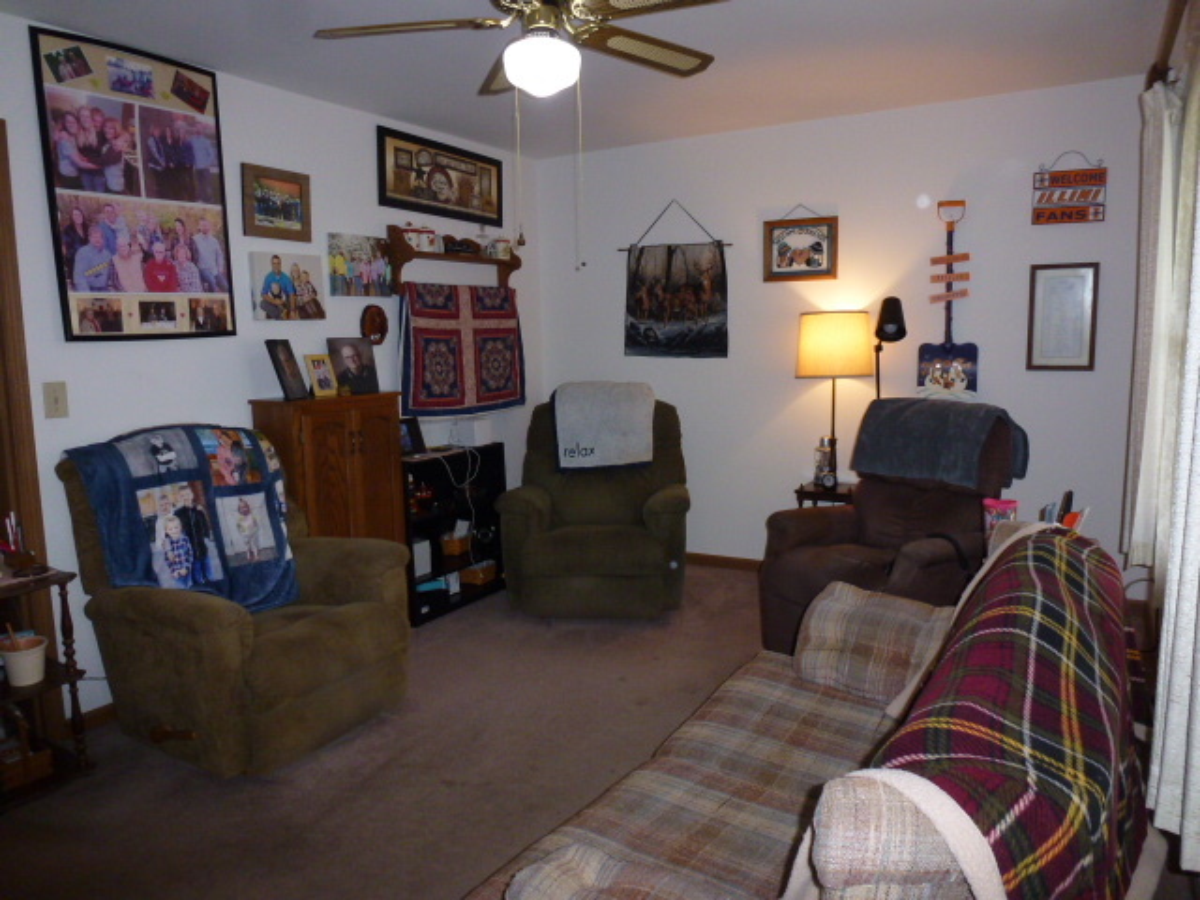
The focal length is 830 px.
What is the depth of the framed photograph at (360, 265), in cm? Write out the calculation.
Edge pixels: (328, 266), (390, 266)
Actual span ≈ 29.3 cm
Apparent span = 390 - 328 = 62 px
Distance from the camera = focal length × actual span / apparent span = 830 × 29.3 / 62 = 392.2 cm
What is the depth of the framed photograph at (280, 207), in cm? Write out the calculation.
Edge pixels: (276, 168), (276, 239)
Actual span ≈ 30.3 cm
Apparent span = 239 - 168 = 71 px
Distance from the camera = focal length × actual span / apparent span = 830 × 30.3 / 71 = 354.2 cm
